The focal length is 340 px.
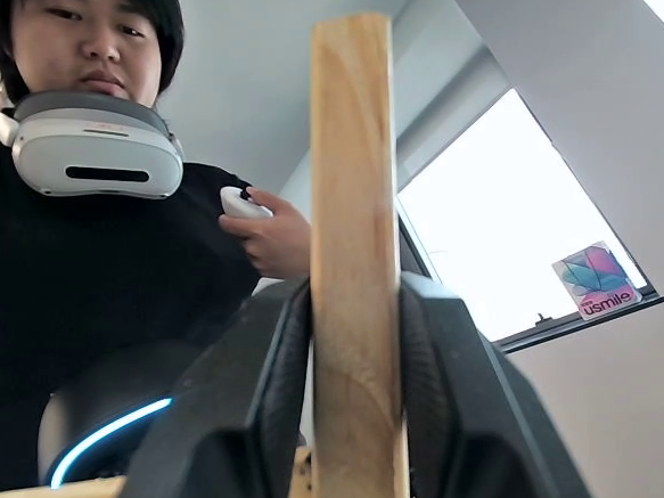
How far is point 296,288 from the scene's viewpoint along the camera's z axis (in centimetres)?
8.6

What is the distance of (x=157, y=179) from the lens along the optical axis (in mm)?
383

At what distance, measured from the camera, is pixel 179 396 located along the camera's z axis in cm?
6.0

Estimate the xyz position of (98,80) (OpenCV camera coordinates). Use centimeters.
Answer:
(-26.3, -18.9, 41.6)

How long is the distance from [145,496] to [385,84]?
0.10 metres

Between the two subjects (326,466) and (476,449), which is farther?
(326,466)

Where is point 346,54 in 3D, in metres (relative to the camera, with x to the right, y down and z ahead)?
(0.004, -0.052, 0.096)

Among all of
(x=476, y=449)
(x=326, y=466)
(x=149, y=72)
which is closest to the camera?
(x=476, y=449)

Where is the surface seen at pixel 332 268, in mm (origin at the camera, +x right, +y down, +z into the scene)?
(0, 5, 87)

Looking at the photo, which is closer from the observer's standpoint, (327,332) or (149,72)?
(327,332)

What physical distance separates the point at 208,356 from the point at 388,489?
5.3 cm

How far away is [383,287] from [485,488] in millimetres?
45

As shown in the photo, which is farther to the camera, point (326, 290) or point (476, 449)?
point (326, 290)

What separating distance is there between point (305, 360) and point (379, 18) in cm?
9.2

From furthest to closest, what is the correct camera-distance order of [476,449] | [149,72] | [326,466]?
[149,72]
[326,466]
[476,449]

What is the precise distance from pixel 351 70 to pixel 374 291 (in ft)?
0.19

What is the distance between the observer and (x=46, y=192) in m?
0.36

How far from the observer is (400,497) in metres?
0.08

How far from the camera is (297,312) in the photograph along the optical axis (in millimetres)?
81

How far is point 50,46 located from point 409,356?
0.52 m

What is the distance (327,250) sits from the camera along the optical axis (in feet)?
0.29

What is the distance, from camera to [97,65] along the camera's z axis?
415 mm

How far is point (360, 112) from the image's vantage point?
0.09m
